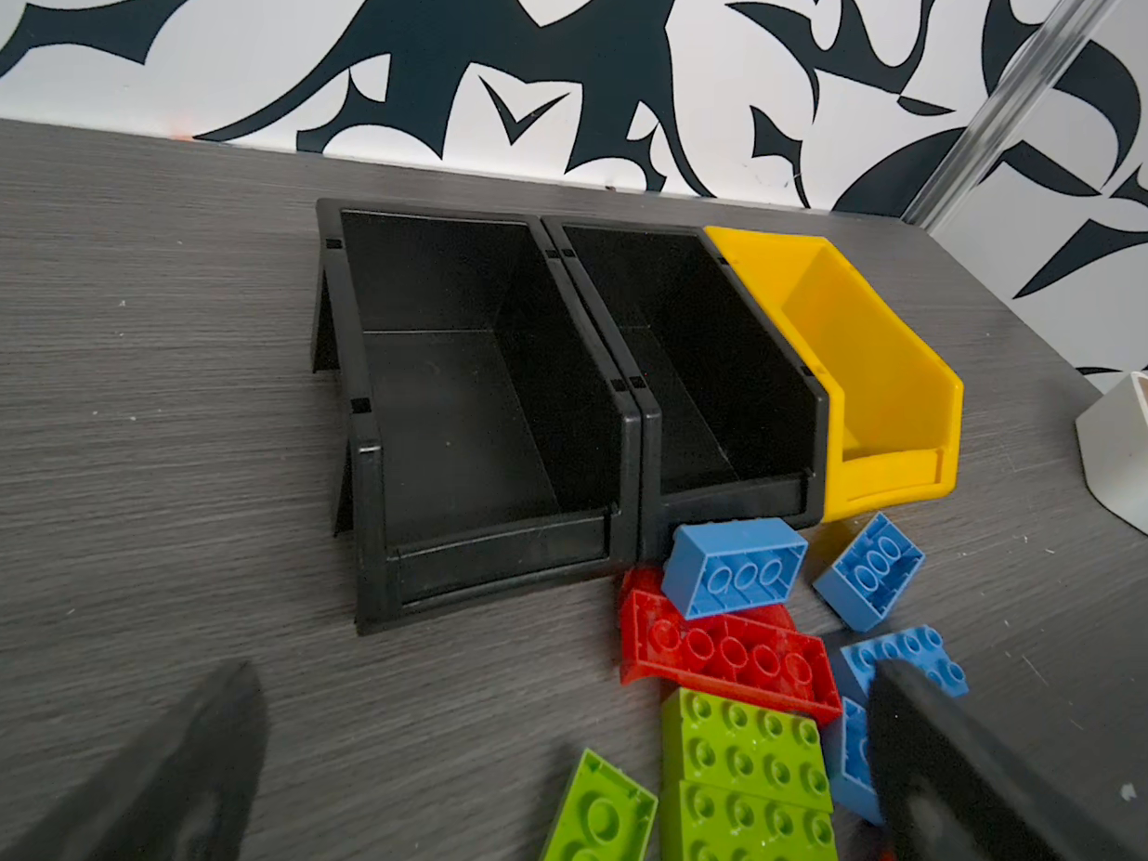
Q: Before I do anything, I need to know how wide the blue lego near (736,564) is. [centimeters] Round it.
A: 4 centimeters
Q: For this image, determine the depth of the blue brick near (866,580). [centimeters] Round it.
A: 33 centimeters
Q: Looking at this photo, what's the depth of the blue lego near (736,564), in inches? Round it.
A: 11 inches
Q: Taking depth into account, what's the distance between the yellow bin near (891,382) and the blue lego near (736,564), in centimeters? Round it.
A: 20 centimeters
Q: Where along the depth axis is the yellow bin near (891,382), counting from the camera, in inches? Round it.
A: 16 inches
